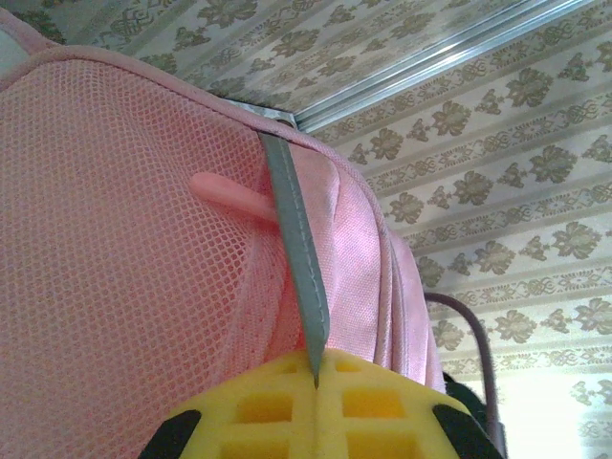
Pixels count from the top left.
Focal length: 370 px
[request] Looking at this photo, what's the depth of the spot at pixel x=243, y=34 in cm?
[reply] 45.4
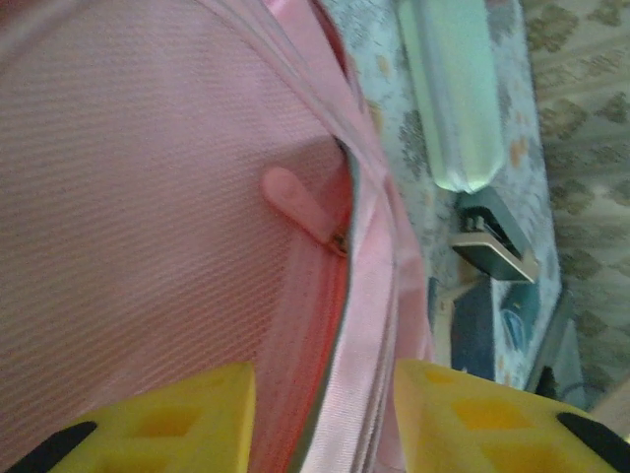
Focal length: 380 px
[request] Looking at this photo, what's the depth of the spot at pixel x=590, y=149 in cm?
[reply] 62.4
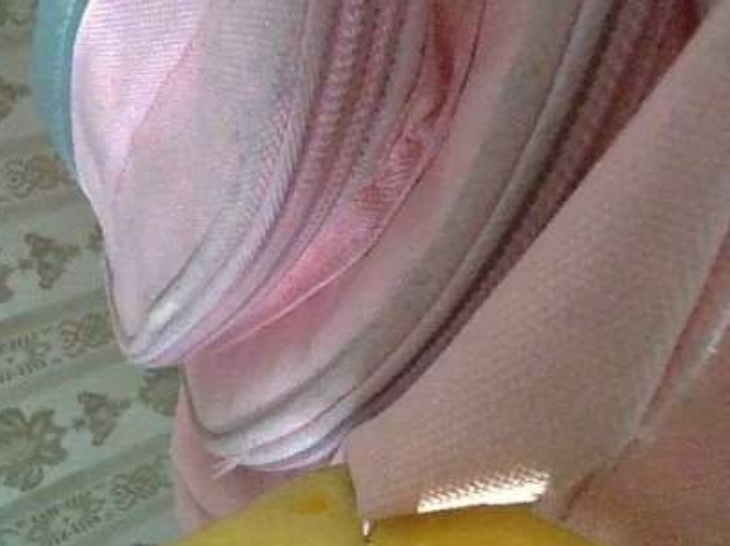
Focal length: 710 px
[request] Looking at this photo, what's the depth of the spot at pixel x=82, y=447 in cm?
[reply] 60.3
